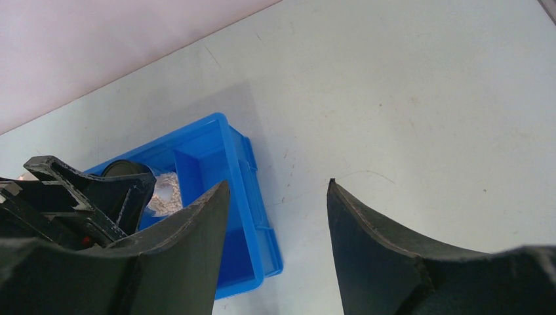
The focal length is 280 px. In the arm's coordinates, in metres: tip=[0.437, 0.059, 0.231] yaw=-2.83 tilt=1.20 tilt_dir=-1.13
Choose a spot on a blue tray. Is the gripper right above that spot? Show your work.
Blue tray: pixel (205, 151)
Where the gripper would land: (335, 217)
Gap right in the picture ≈ -0.172 m
Gap up in the picture ≈ 0.094 m
Picture right, in the arm's axes = (cos(yaw), sin(yaw)) = (cos(-2.83), sin(-2.83)) = (-0.952, -0.307)
Picture up, in the arm's axes = (-sin(yaw), cos(yaw)) = (0.307, -0.952)
Move = gap right · picture right + gap up · picture up = -0.172 · (-0.952, -0.307) + 0.094 · (0.307, -0.952) = (0.193, -0.037) m
Target = tip + move = (0.437, 0.059) + (0.193, -0.037) = (0.630, 0.022) m
Length of the move = √(0.193² + (-0.037)²) = 0.197 m
Lined up (within 0.02 m)? 0.197 ≥ 0.02, so no
